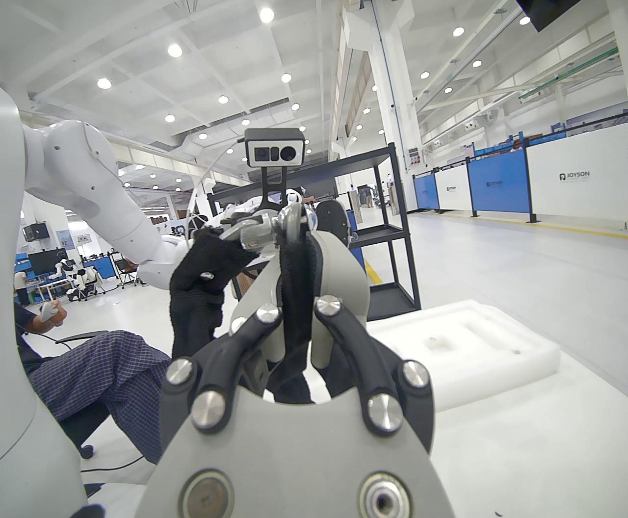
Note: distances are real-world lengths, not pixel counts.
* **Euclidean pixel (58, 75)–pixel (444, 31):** 23.7 ft
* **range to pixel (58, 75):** 12.0 ft
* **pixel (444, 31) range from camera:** 14.0 ft
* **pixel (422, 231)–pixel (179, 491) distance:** 15.0 ft
